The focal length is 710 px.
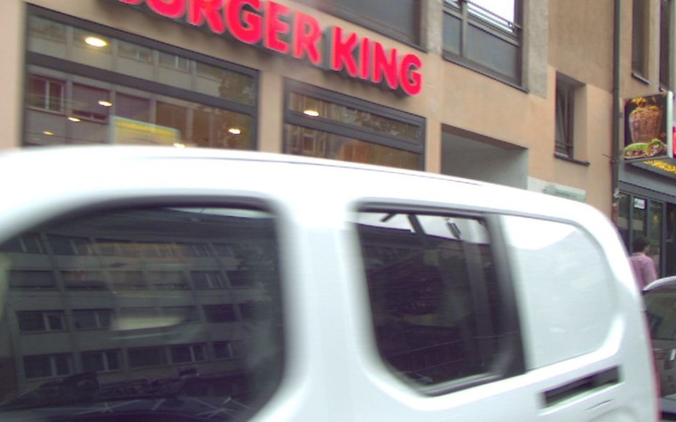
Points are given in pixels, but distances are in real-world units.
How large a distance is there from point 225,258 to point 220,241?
1.4 inches

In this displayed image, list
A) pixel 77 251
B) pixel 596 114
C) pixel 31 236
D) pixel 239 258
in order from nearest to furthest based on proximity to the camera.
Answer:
pixel 31 236, pixel 77 251, pixel 239 258, pixel 596 114

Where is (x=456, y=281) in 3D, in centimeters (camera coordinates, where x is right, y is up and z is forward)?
(35, -21, 219)

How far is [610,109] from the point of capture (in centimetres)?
1181

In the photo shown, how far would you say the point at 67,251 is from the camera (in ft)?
3.83

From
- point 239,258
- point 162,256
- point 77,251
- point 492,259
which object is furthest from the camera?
point 492,259

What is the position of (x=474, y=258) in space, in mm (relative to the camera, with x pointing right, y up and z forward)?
(403, -141, 2168)

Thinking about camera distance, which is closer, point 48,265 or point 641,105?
point 48,265

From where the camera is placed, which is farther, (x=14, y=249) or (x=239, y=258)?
(x=239, y=258)

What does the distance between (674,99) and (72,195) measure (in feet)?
38.7

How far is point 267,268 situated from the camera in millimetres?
1750

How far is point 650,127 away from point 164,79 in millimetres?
11615

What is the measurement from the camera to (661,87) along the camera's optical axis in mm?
13403

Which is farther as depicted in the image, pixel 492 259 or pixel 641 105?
pixel 641 105

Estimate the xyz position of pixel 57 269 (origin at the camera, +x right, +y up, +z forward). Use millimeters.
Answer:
(-484, -96, 1166)

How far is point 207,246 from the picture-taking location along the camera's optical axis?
4.49 ft

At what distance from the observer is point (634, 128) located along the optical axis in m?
11.9

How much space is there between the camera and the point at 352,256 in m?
1.75

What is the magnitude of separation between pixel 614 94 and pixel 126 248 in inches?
466

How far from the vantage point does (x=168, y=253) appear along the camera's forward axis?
4.58 feet

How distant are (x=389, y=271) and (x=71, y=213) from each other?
2.92 ft

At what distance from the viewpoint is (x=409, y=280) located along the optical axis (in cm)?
222

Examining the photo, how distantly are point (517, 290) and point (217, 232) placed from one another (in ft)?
4.02
